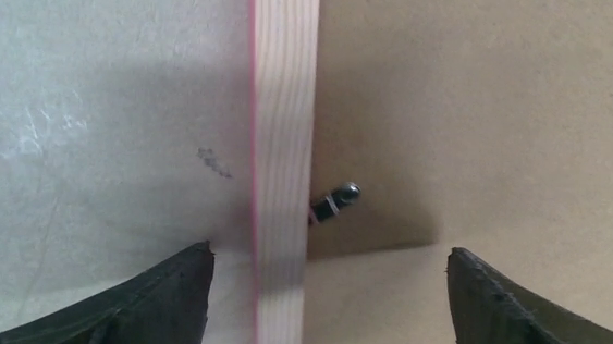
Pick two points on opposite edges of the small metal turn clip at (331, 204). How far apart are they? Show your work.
Actual size ~ 1.9 cm
Opposite edges: (309, 219), (357, 187)
Size in the image = sqrt((357 - 309)**2 + (219 - 187)**2) = 58 px
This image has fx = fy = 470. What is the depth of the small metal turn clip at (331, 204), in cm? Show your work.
Depth = focal length * actual size / size in the image = 470 * 1.9 / 58 = 15.4 cm
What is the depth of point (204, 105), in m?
0.128
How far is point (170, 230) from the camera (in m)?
0.144
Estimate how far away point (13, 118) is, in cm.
11.6
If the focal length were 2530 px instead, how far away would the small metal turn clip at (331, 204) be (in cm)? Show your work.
Depth = focal length * actual size / size in the image = 2530 * 1.9 / 58 = 82.9 cm
